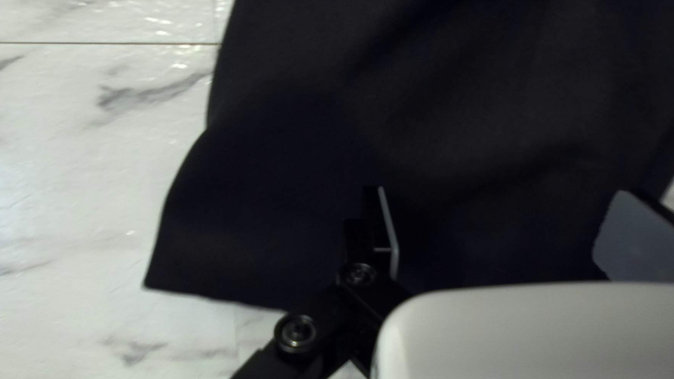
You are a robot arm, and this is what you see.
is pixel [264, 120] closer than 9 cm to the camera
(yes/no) No.
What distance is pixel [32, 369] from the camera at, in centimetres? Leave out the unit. 28.3
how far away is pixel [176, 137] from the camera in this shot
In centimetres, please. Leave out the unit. 21.9
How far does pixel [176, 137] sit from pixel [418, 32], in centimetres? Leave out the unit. 13.6
